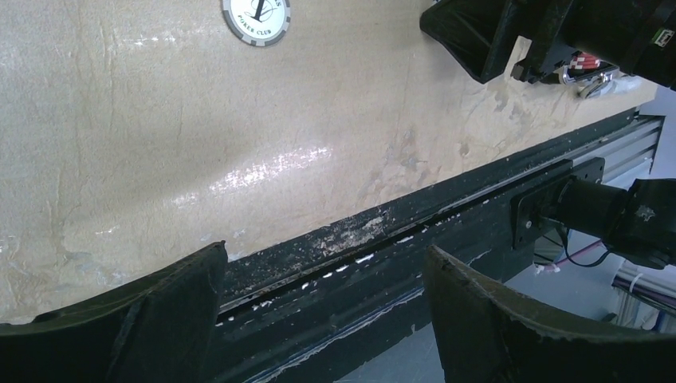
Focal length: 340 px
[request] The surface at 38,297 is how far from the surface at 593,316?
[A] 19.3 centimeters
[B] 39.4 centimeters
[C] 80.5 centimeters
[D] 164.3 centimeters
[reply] C
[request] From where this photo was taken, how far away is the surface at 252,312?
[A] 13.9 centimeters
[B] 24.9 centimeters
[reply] B
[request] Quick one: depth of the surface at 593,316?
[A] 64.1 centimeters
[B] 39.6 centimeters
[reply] A
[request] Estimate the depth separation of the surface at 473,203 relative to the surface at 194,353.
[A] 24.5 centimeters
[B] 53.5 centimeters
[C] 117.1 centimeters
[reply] A
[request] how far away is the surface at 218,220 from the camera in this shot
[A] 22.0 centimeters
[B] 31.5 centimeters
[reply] A
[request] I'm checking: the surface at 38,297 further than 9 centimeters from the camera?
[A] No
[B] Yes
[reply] B
